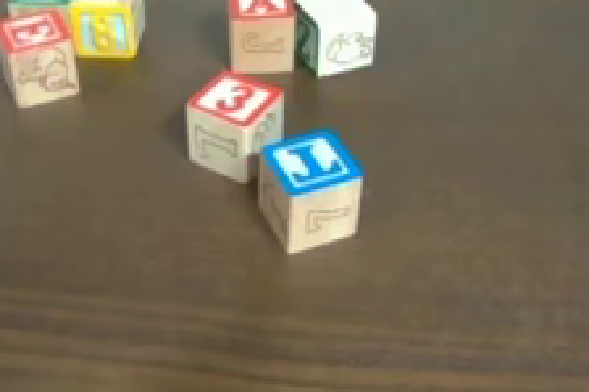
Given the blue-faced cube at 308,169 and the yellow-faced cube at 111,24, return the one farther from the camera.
The yellow-faced cube is the more distant one.
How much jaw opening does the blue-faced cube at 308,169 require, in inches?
Something like 1.6 in.
